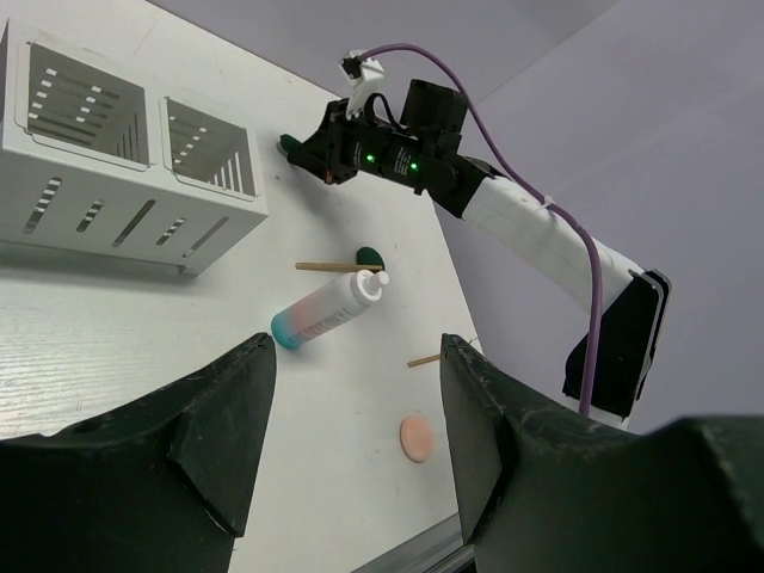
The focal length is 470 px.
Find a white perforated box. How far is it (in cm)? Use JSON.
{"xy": [125, 166], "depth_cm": 32.3}
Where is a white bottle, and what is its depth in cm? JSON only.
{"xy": [343, 299], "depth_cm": 45.6}
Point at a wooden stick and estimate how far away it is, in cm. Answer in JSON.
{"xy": [330, 267], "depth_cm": 63.0}
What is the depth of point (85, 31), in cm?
49.7
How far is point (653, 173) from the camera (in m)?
0.74
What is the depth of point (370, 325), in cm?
65.1
